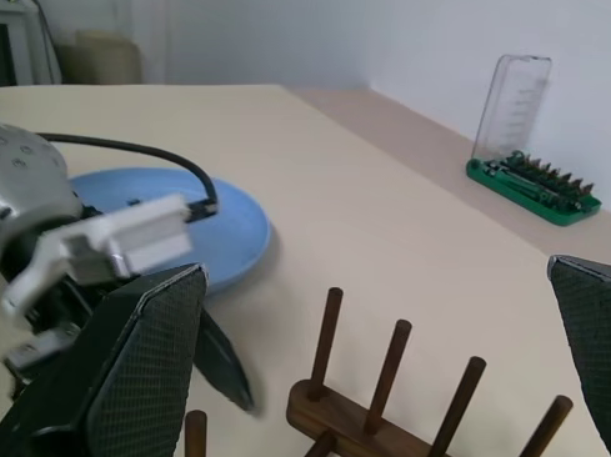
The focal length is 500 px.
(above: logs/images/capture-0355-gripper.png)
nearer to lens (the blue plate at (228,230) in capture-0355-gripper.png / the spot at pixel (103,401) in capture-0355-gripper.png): the spot at pixel (103,401) in capture-0355-gripper.png
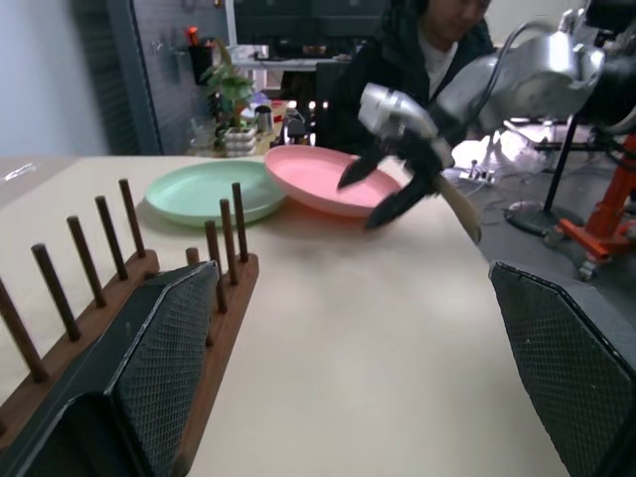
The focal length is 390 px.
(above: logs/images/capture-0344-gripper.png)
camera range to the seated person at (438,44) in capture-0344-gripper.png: 90.0 cm
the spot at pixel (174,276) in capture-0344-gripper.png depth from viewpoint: 8.5 cm
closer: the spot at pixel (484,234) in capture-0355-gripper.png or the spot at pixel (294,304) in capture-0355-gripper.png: the spot at pixel (294,304) in capture-0355-gripper.png
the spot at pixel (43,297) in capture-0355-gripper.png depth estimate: 23.9 cm
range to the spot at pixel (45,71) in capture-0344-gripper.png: 87.5 cm
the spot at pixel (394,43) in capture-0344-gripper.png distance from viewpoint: 91.5 cm
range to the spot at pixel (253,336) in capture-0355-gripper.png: 33.3 cm
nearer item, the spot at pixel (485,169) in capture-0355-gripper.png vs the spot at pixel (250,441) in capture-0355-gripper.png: the spot at pixel (250,441) in capture-0355-gripper.png
